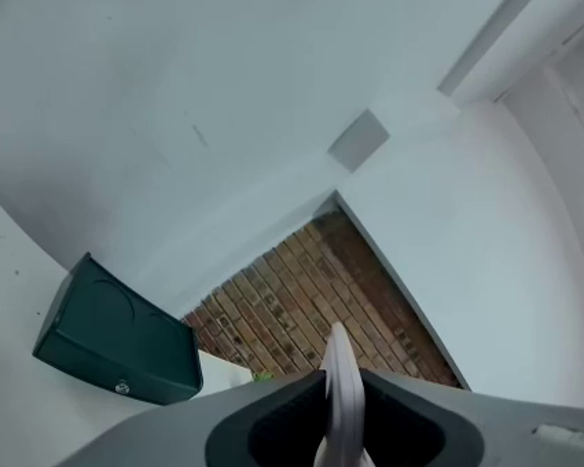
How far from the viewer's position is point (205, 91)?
1.305 ft

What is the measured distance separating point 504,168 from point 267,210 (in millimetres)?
1563

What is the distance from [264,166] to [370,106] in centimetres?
49.7

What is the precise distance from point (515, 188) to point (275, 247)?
5.334ft

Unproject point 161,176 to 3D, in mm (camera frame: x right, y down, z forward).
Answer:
(-337, -150, 515)

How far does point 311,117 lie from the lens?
0.66m

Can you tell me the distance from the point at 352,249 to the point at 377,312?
0.35m

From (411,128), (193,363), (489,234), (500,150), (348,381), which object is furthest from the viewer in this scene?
(500,150)

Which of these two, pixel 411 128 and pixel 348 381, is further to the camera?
pixel 411 128

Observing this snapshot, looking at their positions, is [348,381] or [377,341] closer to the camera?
[348,381]

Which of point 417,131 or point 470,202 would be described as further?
point 470,202

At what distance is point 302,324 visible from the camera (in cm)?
93.8

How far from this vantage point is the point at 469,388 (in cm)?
64.4

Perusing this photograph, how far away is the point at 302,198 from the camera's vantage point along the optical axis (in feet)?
2.84

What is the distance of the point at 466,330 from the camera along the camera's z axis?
72.3 cm

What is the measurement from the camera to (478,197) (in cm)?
89.4

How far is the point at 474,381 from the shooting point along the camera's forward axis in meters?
0.64

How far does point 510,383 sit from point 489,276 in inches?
29.20

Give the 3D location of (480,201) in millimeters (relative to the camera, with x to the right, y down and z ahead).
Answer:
(1056, -230, 887)

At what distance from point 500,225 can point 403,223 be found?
27.53 inches

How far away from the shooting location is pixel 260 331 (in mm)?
940

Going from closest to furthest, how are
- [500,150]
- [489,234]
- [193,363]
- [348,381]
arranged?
[348,381], [193,363], [489,234], [500,150]

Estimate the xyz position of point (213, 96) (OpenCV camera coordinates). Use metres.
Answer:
(-0.177, -0.294, 0.420)
